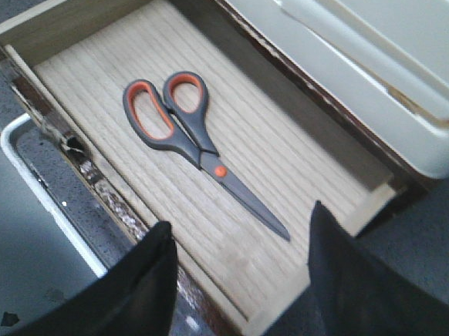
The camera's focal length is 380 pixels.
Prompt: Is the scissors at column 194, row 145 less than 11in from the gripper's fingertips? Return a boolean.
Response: True

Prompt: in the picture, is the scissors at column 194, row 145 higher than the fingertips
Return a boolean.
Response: True.

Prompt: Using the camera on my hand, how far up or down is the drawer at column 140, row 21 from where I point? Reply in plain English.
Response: Roughly 2.0in up.

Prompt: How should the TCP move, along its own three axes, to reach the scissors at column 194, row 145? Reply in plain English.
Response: Shift 1.6in left, 1.7in down and 7.9in forward.

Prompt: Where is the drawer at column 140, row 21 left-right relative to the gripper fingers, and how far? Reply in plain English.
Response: About 4.0in left, I think.

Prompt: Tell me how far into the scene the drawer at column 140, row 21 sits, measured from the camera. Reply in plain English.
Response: That's 14.9in.

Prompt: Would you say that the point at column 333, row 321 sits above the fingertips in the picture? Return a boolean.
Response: False.

